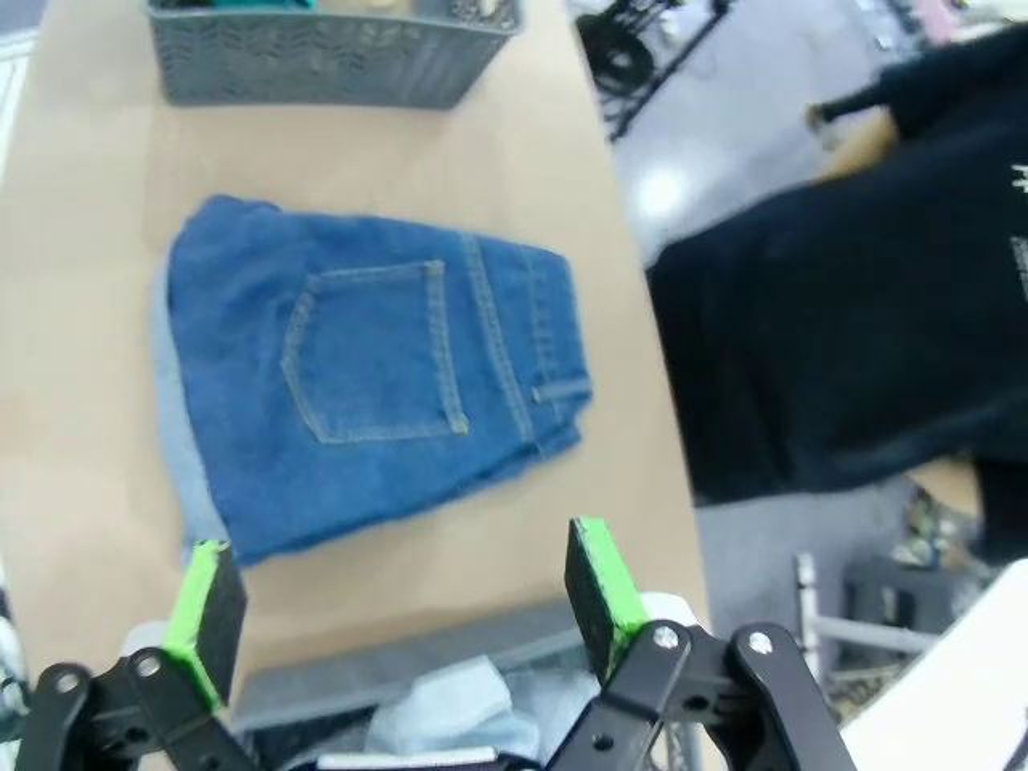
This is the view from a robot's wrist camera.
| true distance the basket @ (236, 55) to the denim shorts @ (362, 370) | 266mm |
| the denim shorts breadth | 211mm |
